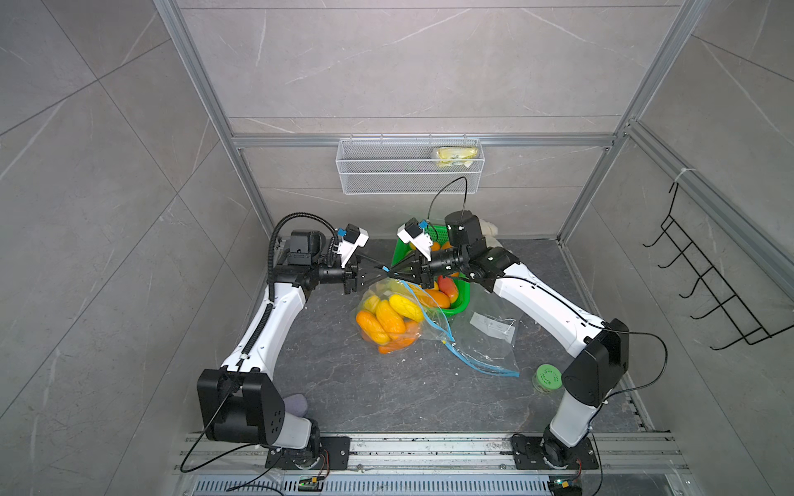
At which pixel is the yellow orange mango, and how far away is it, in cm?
(369, 323), 83.5 cm
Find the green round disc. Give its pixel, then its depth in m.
(552, 375), 0.832 m
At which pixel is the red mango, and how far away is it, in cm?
(447, 286), 102.2 cm
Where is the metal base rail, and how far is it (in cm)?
(221, 464), 75.1 cm
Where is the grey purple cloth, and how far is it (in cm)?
(297, 404), 80.4 cm
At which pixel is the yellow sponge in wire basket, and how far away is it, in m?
(446, 156), 0.869 m
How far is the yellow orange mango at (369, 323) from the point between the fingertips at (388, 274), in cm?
20.6
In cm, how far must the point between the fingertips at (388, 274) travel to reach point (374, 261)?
5.6
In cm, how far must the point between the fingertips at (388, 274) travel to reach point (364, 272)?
6.0
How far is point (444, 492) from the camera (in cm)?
70.5
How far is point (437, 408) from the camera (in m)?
0.824
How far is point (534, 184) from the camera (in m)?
1.078
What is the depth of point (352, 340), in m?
0.951
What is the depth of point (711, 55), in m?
0.674
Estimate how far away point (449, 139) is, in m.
0.909
